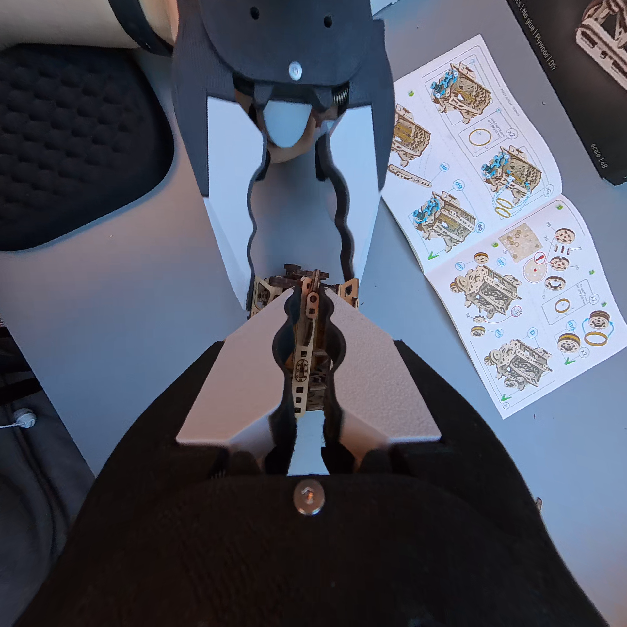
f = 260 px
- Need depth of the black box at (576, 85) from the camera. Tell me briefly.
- In camera coordinates, the black box at (576, 85) has a depth of 0.213 m.
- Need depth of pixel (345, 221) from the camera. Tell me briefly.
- In camera coordinates, pixel (345, 221) has a depth of 0.148 m.
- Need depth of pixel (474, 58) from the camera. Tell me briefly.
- In camera coordinates, pixel (474, 58) has a depth of 0.223 m.
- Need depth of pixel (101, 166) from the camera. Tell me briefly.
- In camera coordinates, pixel (101, 166) has a depth of 0.198 m.
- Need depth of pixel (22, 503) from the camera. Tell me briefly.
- In camera coordinates, pixel (22, 503) has a depth of 0.206 m.
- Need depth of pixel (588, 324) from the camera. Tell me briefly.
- In camera coordinates, pixel (588, 324) has a depth of 0.239 m.
